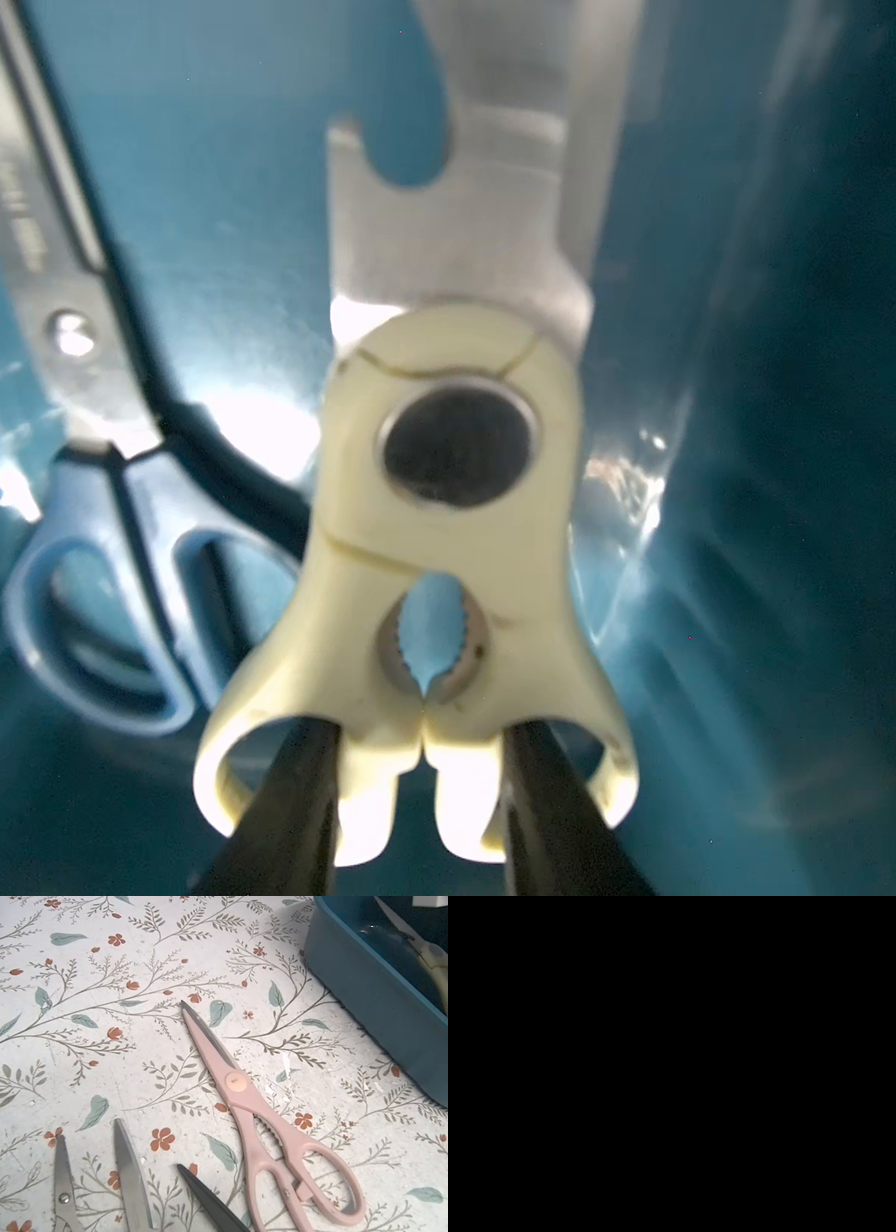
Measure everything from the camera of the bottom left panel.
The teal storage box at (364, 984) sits 28.2 cm from the camera.
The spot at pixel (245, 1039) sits 28.8 cm from the camera.
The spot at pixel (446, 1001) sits 30.5 cm from the camera.
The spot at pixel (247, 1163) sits 22.3 cm from the camera.
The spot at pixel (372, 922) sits 40.2 cm from the camera.
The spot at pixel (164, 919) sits 36.1 cm from the camera.
